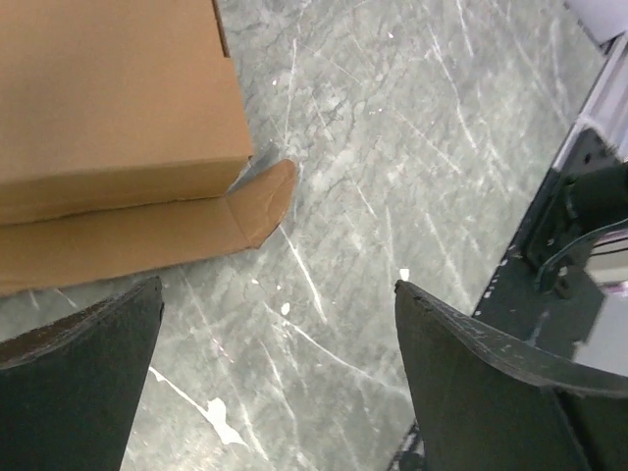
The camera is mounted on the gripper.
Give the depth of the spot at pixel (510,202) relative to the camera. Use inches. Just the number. 16.3
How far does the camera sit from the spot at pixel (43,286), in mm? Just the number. 205
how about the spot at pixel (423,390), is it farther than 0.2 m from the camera Nope.
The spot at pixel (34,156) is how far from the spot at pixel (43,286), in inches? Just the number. 2.5
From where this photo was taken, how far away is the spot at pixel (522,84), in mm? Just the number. 459
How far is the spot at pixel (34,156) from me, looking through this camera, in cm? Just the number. 18.8
